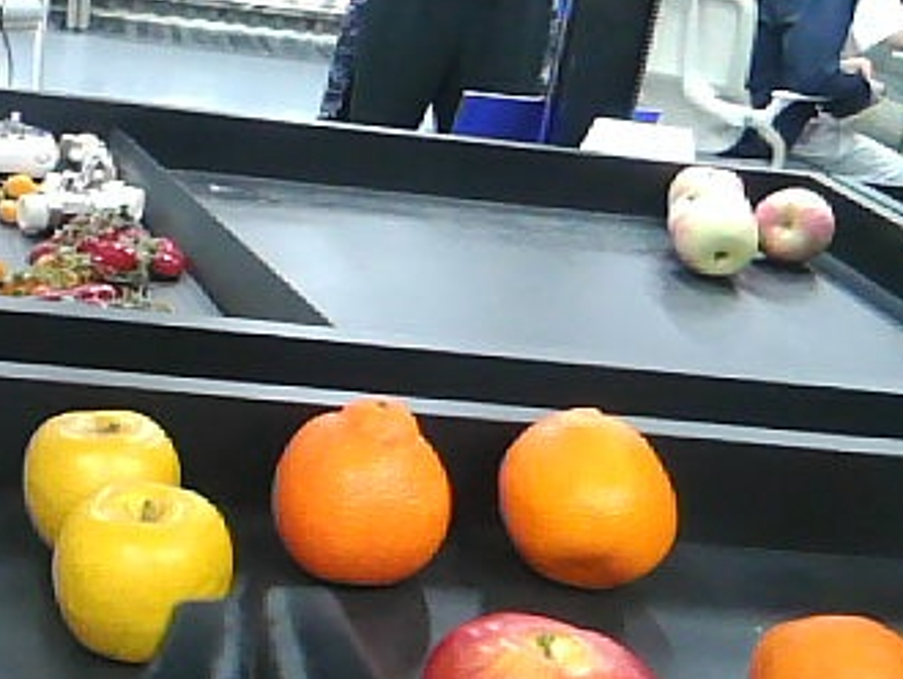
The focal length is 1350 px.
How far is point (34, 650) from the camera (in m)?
0.61
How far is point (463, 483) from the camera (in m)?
0.79
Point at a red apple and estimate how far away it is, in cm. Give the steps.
Position in the image: (797, 225)
Edge pixels: (794, 187), (794, 261)
Apparent size = 261 − 187 = 74 px
Actual size ≈ 8.0 cm
Depth = focal length × actual size / apparent size = 1350 × 8.0 / 74 = 145.9 cm
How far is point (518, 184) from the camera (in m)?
1.58
